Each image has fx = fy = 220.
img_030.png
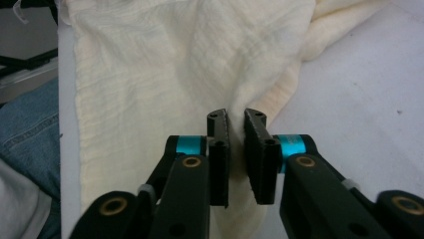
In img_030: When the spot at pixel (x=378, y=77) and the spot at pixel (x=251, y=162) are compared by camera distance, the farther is the spot at pixel (x=378, y=77).
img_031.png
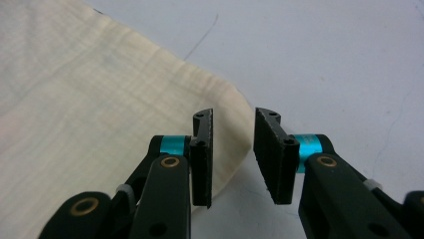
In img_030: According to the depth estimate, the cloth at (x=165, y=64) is 16.6 centimetres from the camera.
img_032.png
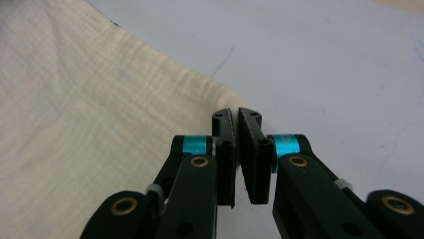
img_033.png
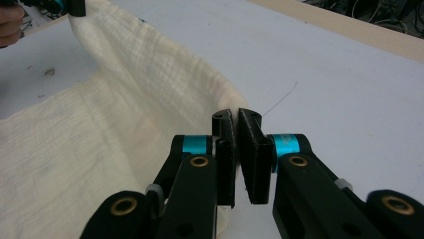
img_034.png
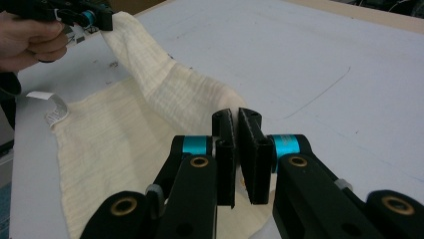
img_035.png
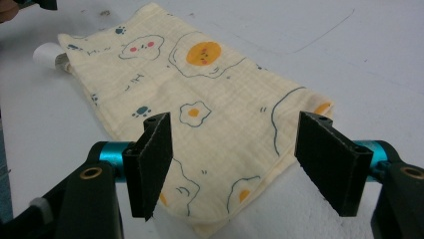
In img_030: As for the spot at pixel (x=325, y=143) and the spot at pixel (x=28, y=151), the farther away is the spot at pixel (x=28, y=151).
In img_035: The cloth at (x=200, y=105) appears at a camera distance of 19.7 centimetres.
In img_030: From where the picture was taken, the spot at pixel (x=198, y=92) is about 14.0 centimetres away.
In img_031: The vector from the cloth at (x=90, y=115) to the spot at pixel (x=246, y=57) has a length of 11.1 centimetres.
